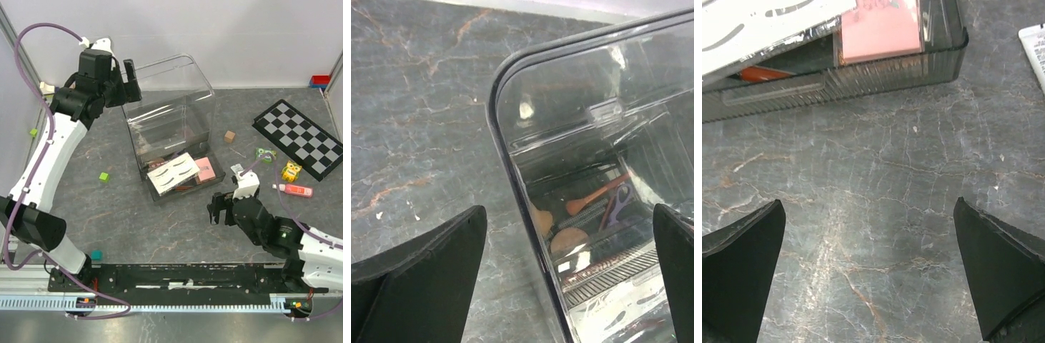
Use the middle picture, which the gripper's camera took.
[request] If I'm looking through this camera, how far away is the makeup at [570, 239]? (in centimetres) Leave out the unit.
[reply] 42.6
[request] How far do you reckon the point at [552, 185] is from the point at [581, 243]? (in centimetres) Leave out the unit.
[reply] 9.1
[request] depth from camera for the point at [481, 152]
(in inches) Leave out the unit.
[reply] 18.3
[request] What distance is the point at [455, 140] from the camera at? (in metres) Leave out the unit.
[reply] 0.464
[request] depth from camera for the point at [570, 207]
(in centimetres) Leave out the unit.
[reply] 43.3
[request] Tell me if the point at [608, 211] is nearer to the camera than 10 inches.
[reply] no
